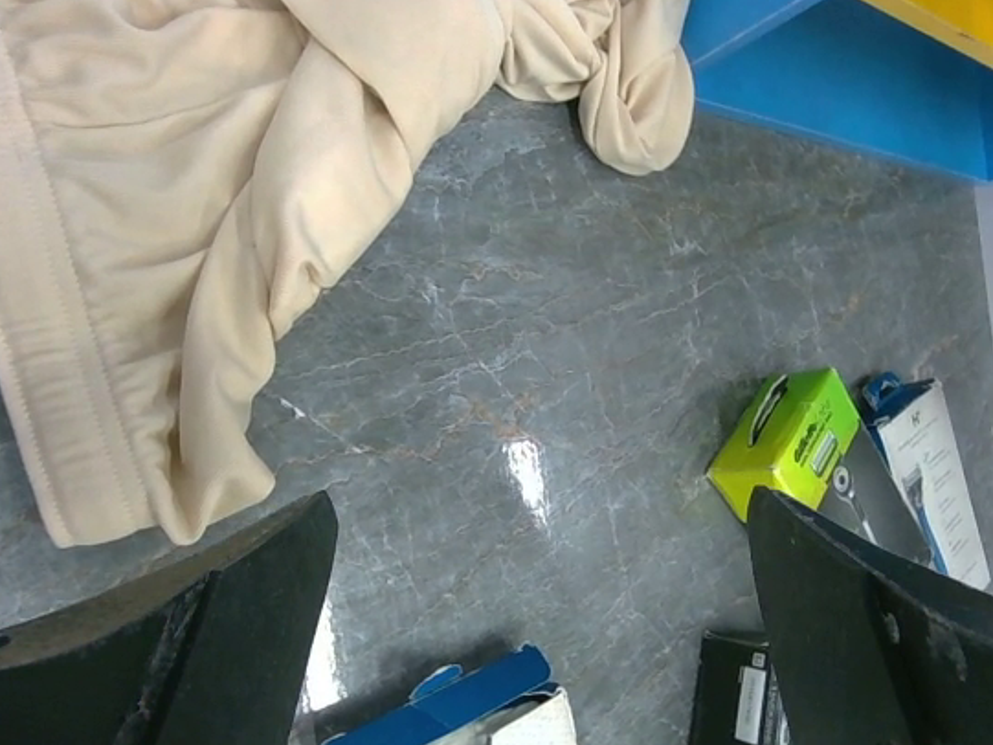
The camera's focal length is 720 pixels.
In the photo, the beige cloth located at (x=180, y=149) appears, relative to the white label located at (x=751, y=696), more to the left.
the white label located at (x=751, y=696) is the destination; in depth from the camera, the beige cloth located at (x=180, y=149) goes farther
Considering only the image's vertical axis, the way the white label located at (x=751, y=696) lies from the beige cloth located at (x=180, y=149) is down.
